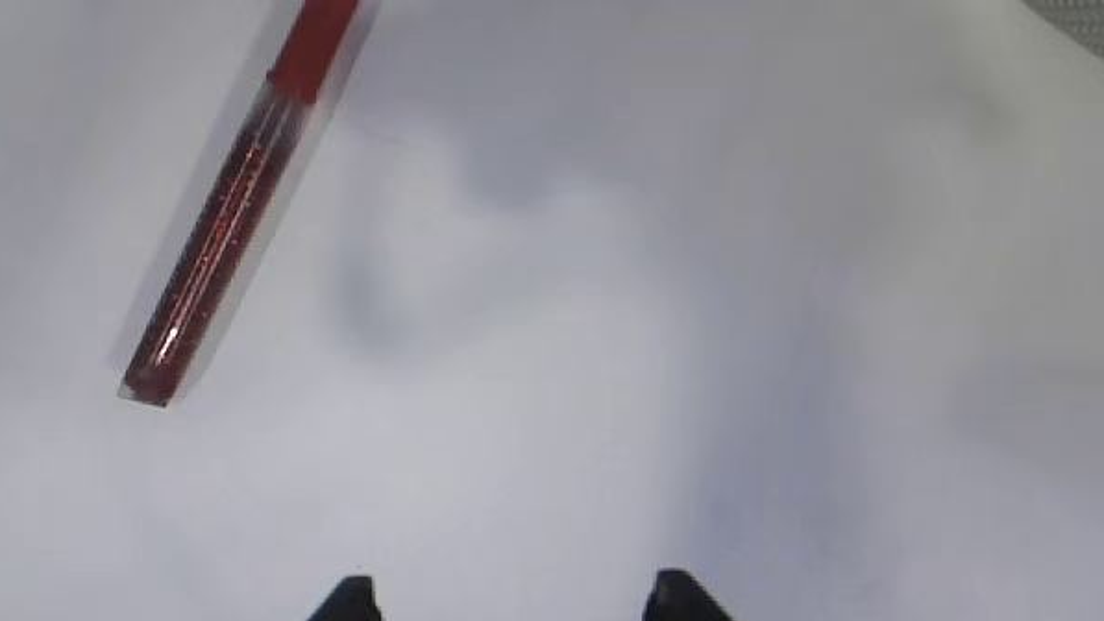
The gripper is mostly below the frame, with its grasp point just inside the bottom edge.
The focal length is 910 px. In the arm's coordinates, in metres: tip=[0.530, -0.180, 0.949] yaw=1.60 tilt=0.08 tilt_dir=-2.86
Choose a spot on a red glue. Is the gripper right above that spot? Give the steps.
Red glue: at (226, 230)
Going straight down, the gripper lands at: (508, 316)
Gap right in the image ≈ -0.077 m
Gap up in the image ≈ 0.026 m
Image right, in the arm's axes = (cos(yaw), sin(yaw)) = (cos(1.60), sin(1.60)) = (-0.029, 1.000)
Image up, in the arm's axes = (-sin(yaw), cos(yaw)) = (-1.000, -0.029)
Move = gap right × image right + gap up × image up = -0.077 × (-0.029, 1.000) + 0.026 × (-1.000, -0.029) = (-0.024, -0.078) m
Goal = tip + move = (0.530, -0.180) + (-0.024, -0.078) = (0.506, -0.258) m
Length of the move = √((-0.024)² + (-0.078)²) = 0.082 m
Lined up (within 0.02 m)? 0.082 ≥ 0.02, so no
